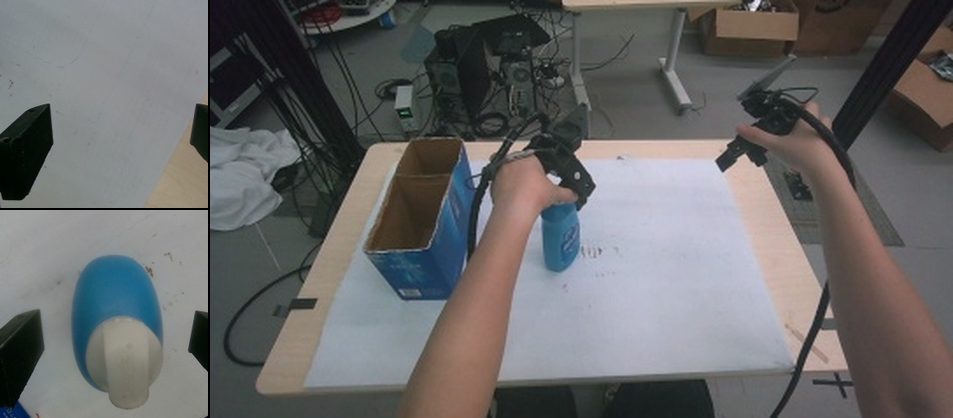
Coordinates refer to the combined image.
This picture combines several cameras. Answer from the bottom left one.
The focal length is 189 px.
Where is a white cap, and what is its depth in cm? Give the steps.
Location: (125, 362)
Edge pixels: (96, 327), (149, 386)
Apparent size = √((149 - 96)² + (386 - 327)²) = 79 px
Real size ≈ 3.2 cm
Distance = focal length × real size / apparent size = 189 × 3.2 / 79 = 7.7 cm
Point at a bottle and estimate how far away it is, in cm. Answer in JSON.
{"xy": [115, 297], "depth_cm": 9.6}
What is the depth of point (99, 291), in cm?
9.8
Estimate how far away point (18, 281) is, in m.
0.26
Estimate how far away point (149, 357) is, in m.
0.07
